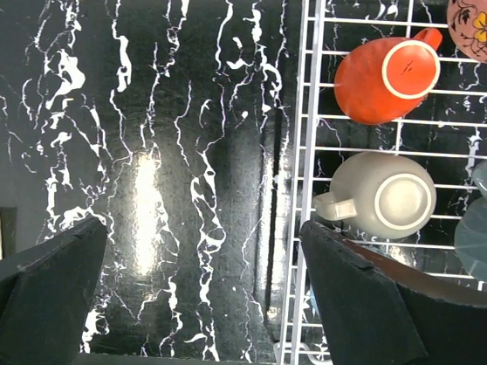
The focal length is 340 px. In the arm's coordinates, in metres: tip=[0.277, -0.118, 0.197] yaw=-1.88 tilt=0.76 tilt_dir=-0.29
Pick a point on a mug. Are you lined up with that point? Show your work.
Mug: at (385, 78)
Where the gripper would land if lowered vertically: (210, 181)
Gap right in the image ≈ 0.116 m
Gap up in the image ≈ 0.082 m
Image right, in the arm's axes = (cos(yaw), sin(yaw)) = (cos(-1.88), sin(-1.88)) = (-0.304, -0.953)
Image up, in the arm's axes = (-sin(yaw), cos(yaw)) = (0.953, -0.304)
Move = gap right * image right + gap up * image up = 0.116 * (-0.304, -0.953) + 0.082 * (0.953, -0.304) = (0.043, -0.135) m
Goal = tip + move = (0.277, -0.118) + (0.043, -0.135) = (0.320, -0.253) m
Distance to move = sqrt(0.043^2 + (-0.135)^2) = 0.142 m
Lined up (within 0.02 m)? 0.142 >= 0.02, so no
